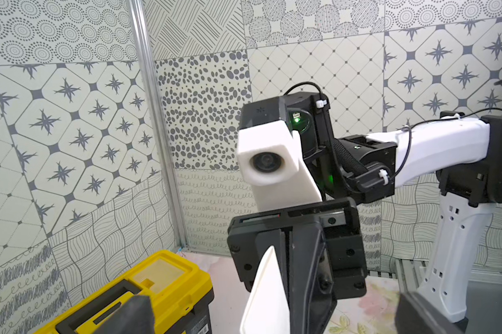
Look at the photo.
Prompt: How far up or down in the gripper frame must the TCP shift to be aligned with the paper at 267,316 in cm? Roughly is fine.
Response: 3 cm down

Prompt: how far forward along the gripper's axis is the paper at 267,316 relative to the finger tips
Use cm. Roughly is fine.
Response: 2 cm

